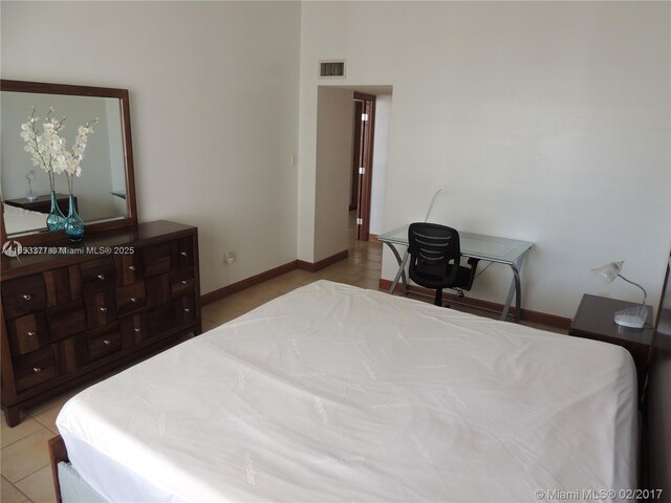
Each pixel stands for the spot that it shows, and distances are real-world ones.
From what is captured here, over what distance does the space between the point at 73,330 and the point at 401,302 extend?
186cm

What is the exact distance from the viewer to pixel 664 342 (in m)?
1.94

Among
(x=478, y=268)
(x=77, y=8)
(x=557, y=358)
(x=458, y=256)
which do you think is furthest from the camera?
(x=478, y=268)

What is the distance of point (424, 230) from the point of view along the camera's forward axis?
356cm

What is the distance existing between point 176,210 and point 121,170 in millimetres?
581

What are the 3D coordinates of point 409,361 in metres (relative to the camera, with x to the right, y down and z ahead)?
(0.31, 0.46, 1.97)

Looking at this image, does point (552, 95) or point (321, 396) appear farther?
point (552, 95)

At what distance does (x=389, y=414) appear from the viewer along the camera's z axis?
1607 mm

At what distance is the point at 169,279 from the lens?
3.18 m

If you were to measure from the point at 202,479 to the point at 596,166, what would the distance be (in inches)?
136

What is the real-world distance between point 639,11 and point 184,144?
134 inches

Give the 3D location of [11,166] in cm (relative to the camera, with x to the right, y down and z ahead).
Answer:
(-181, -48, 261)

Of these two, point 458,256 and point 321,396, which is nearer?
point 321,396

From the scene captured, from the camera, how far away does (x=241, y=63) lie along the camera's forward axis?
4.05 m

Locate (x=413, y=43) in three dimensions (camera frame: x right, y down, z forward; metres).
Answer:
(0.68, -1.81, 4.06)

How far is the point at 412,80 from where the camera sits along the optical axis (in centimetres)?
413

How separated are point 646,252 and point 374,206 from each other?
3.56 metres

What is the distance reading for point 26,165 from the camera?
2.67 m

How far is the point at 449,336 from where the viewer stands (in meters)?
2.21

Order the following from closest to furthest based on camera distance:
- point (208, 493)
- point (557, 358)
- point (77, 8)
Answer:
point (208, 493) < point (557, 358) < point (77, 8)

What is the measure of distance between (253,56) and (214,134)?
86 cm

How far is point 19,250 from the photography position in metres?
2.55
